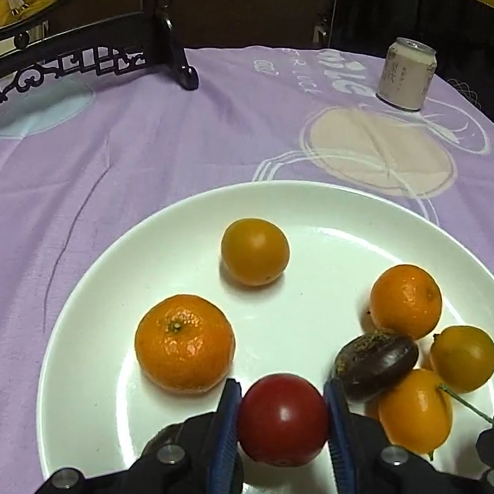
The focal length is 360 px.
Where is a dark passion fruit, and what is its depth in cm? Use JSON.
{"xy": [374, 359], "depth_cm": 14.7}
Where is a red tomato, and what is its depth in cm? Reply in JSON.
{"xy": [282, 426], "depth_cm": 10.0}
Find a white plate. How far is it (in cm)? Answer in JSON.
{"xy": [97, 301], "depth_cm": 15.8}
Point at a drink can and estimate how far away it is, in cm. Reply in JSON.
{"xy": [408, 74], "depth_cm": 35.3}
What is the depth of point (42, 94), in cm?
30.4
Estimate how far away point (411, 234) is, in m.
0.214
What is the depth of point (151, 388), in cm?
16.0
